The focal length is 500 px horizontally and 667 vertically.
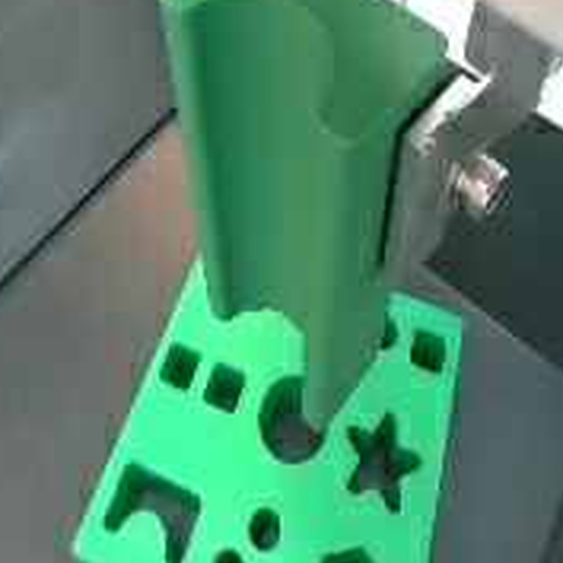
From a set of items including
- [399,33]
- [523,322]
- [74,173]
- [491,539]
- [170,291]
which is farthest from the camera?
[74,173]

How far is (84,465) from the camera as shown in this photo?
0.419 metres

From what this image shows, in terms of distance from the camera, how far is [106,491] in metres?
0.360

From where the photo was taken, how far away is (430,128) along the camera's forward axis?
103mm

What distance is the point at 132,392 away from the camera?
0.444 m

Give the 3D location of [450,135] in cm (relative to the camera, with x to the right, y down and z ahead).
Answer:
(3.6, -2.3, 10.2)

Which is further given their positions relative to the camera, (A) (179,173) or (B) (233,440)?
(A) (179,173)

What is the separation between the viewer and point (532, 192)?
0.380m

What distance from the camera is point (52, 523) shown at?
401 millimetres

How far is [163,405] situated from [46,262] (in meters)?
0.206

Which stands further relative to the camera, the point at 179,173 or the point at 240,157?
the point at 179,173

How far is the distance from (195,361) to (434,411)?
0.194m

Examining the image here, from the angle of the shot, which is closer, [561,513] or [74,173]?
[561,513]

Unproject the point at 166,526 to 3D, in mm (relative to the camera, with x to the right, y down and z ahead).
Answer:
(-89, 143, 392)

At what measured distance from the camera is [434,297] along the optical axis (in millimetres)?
476

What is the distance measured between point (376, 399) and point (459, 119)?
11.78 inches

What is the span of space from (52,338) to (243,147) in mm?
381

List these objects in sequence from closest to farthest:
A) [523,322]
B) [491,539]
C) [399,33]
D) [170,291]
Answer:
[399,33], [491,539], [523,322], [170,291]

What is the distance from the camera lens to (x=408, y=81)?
10.4 centimetres

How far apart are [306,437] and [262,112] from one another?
0.309 metres

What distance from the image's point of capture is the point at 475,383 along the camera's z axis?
43.8cm

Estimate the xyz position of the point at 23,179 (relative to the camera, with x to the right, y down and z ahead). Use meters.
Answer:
(-0.256, -0.076, 0.498)

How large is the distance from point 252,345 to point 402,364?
0.395 ft
